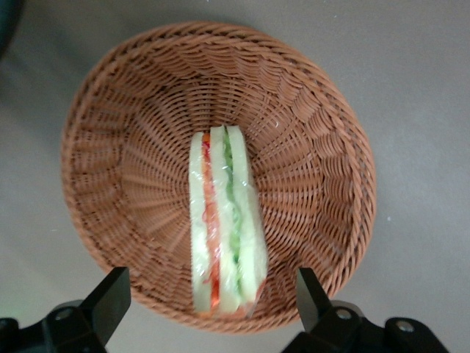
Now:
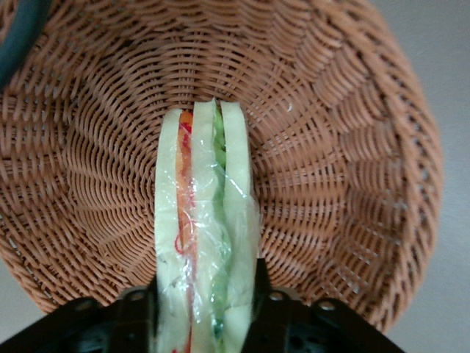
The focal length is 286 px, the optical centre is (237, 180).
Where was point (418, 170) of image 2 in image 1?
[358, 162]
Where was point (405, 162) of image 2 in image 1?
[348, 157]
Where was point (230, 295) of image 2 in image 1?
[243, 246]
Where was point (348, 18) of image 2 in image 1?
[304, 72]
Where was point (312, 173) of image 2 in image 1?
[296, 169]
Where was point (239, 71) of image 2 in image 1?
[240, 102]
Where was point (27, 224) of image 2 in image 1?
[98, 219]
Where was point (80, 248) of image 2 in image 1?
[133, 236]
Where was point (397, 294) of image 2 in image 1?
[356, 246]
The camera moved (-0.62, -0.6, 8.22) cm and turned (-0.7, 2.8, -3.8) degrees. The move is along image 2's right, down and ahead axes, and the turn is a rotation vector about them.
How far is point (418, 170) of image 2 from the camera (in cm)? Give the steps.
Match in image 1: (358, 162)
Lens distortion: small
With the camera's turn undone = (358, 162) rotated by (0.7, -2.8, 3.8) degrees = (343, 166)
Disparity in x = 343 - 418 = -75 px
Pixels from centre = 343 - 237 = 106 px
Depth = (focal length * move right - pixels from centre * move ahead) / disparity = (286 * (-0.62) - 106 * 8.22) / (-75) = (-177.32 - 871.32) / (-75) = -1048.64 / (-75) = 14.0 cm
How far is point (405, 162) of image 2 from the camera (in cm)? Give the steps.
Match in image 1: (348, 157)
Lens distortion: small
With the camera's turn undone = (348, 157) rotated by (0.7, -2.8, 3.8) degrees = (334, 161)
Disparity in x = 334 - 405 = -71 px
Pixels from centre = 334 - 237 = 97 px
Depth = (focal length * move right - pixels from centre * move ahead) / disparity = (286 * (-0.62) - 97 * 8.22) / (-71) = (-177.32 - 797.34) / (-71) = -974.66 / (-71) = 13.7 cm
